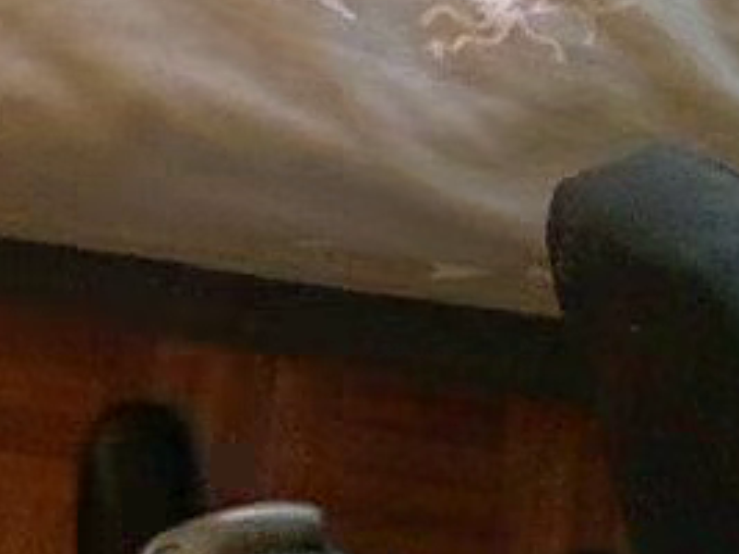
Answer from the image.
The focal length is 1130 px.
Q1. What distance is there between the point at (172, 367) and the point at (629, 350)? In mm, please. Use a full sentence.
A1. Measured point to point, the point at (172, 367) and the point at (629, 350) are 616mm apart.

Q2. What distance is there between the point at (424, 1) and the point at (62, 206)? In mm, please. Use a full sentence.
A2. Measured point to point, the point at (424, 1) and the point at (62, 206) are 117mm apart.

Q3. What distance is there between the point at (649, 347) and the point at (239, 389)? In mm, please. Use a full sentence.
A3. Measured point to point, the point at (649, 347) and the point at (239, 389) are 622mm apart.

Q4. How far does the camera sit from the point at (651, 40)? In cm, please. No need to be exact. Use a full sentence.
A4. The distance between the lens and the point at (651, 40) is 30cm.

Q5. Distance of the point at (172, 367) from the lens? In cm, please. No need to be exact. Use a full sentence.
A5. Relative to the camera, the point at (172, 367) sits at a depth of 69cm.

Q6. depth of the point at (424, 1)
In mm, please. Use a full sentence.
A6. The estimated depth of the point at (424, 1) from the camera is 284mm.

